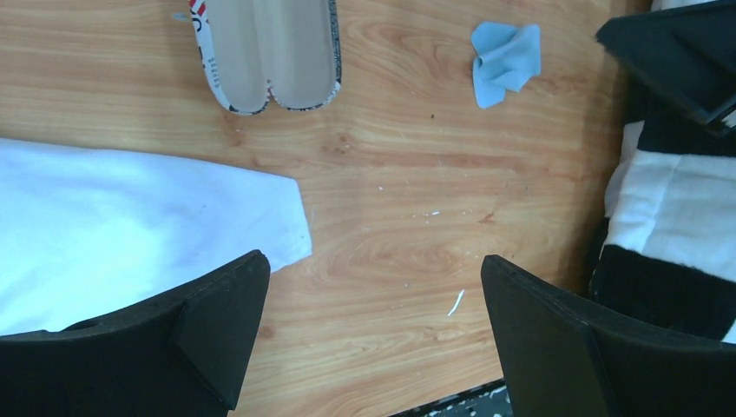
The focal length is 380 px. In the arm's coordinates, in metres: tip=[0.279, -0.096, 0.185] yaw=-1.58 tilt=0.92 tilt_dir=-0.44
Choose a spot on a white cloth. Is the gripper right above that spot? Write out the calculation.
White cloth: at (123, 221)
Where the gripper would land: (272, 222)
Error right in the image: about -0.098 m
Error up in the image: about 0.004 m
Image right, in the arm's axes = (cos(yaw), sin(yaw)) = (cos(-1.58), sin(-1.58)) = (-0.009, -1.000)
Image up, in the arm's axes = (-sin(yaw), cos(yaw)) = (1.000, -0.009)
Move = error right * image right + error up * image up = -0.098 * (-0.009, -1.000) + 0.004 * (1.000, -0.009) = (0.005, 0.098) m
Target = tip + move = (0.279, -0.096) + (0.005, 0.098) = (0.284, 0.002) m
Length of the move = sqrt(0.005^2 + 0.098^2) = 0.098 m
Lined up (within 0.02 m)? 0.098 >= 0.02, so no
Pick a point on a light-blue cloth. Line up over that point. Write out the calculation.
Light-blue cloth: at (507, 64)
Where the gripper would land: (272, 222)
Error right in the image: about 0.245 m
Error up in the image: about 0.161 m
Image right, in the arm's axes = (cos(yaw), sin(yaw)) = (cos(-1.58), sin(-1.58)) = (-0.009, -1.000)
Image up, in the arm's axes = (-sin(yaw), cos(yaw)) = (1.000, -0.009)
Move = error right * image right + error up * image up = 0.245 * (-0.009, -1.000) + 0.161 * (1.000, -0.009) = (0.159, -0.246) m
Target = tip + move = (0.279, -0.096) + (0.159, -0.246) = (0.438, -0.342) m
Length of the move = sqrt(0.159^2 + (-0.246)^2) = 0.293 m
Lined up already (within 0.02 m)? 0.293 >= 0.02, so no
